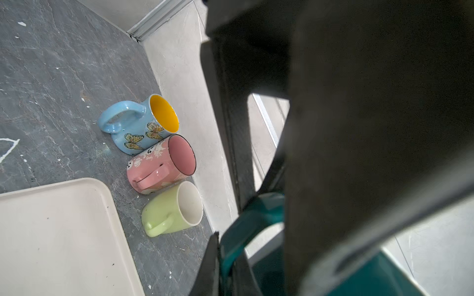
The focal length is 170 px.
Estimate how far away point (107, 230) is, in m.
0.267
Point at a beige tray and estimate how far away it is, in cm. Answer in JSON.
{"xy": [65, 251], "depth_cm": 21.5}
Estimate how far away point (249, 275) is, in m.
0.065
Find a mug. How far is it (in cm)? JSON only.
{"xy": [147, 122], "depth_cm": 30.7}
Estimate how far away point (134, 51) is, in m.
0.534
